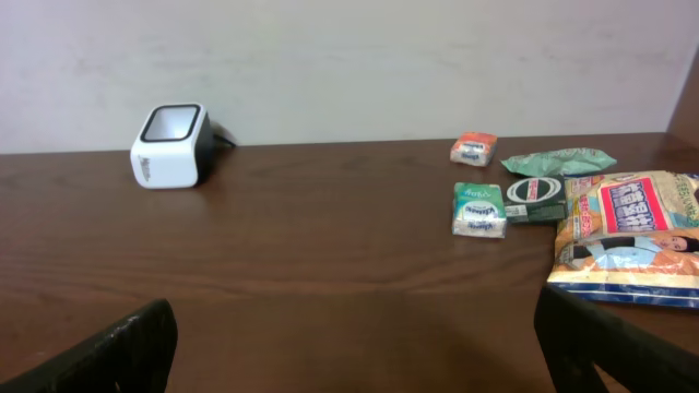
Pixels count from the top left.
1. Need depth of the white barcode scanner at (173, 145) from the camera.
About 46.9 cm
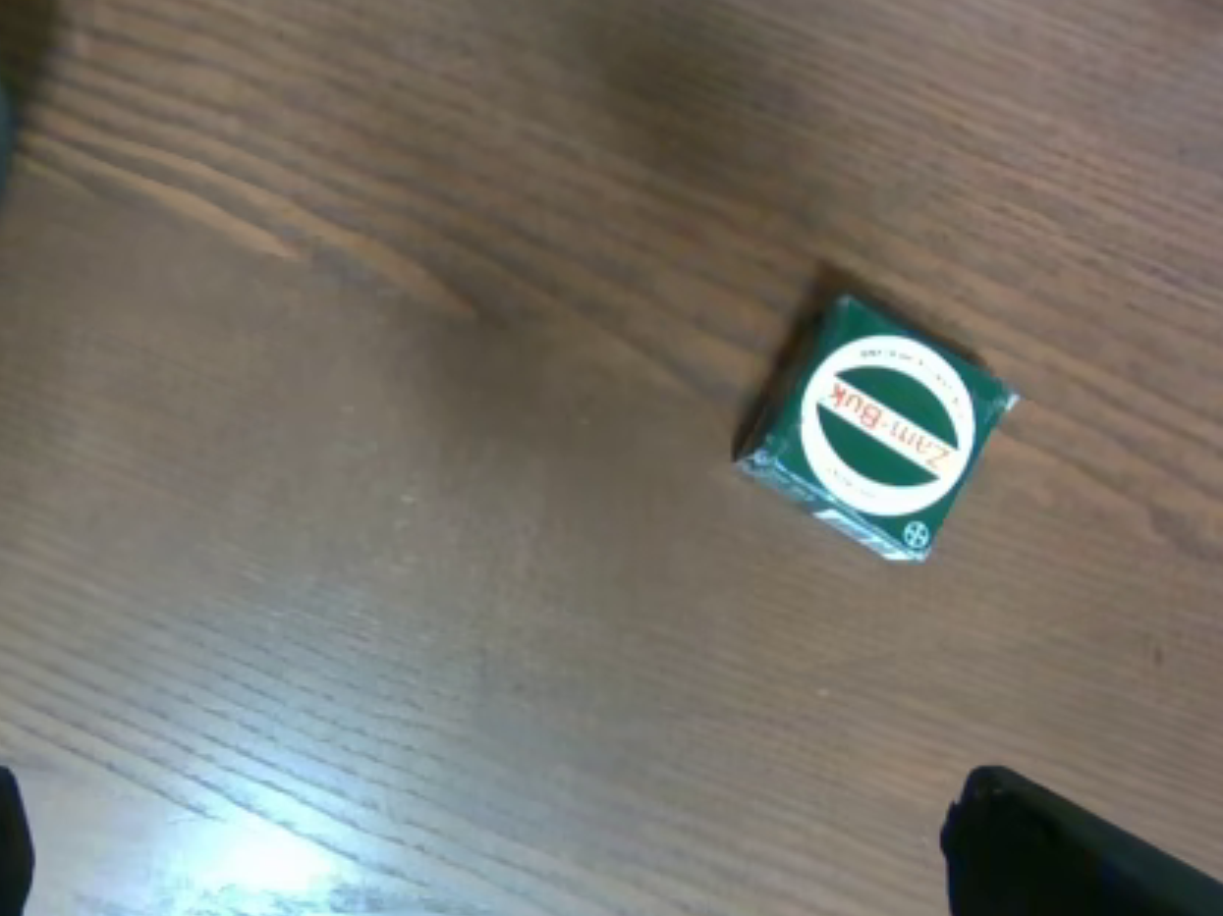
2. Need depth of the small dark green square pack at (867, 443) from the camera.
About 29.8 cm
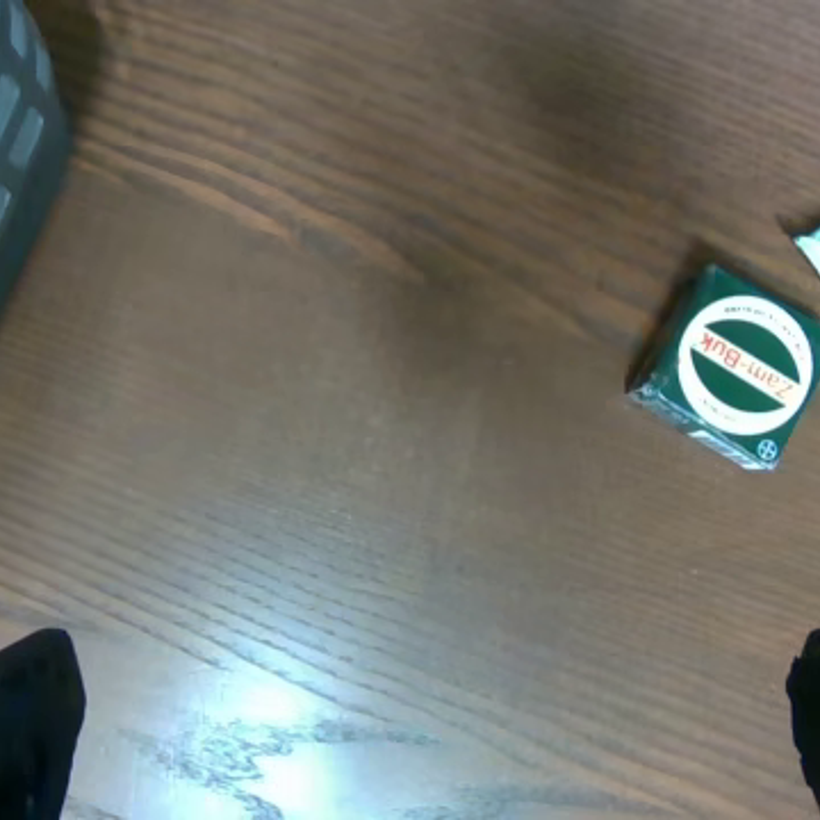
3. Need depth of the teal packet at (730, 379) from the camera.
About 29.6 cm
